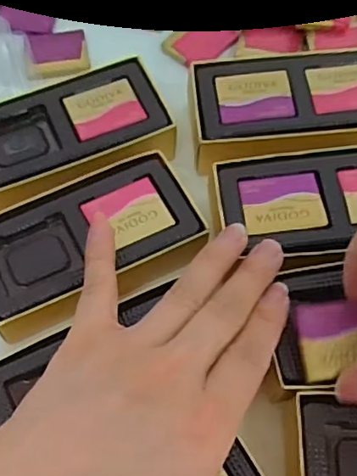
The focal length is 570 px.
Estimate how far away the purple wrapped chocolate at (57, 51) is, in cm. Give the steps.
Edges: (27, 57), (87, 50)
Physical size ≈ 3.8 cm
Size in pixels = √((87 − 27)² + (57 − 50)²) = 60 px
Distance from the camera = focal length × physical size / size in pixels = 570 × 3.8 / 60 = 36.1 cm
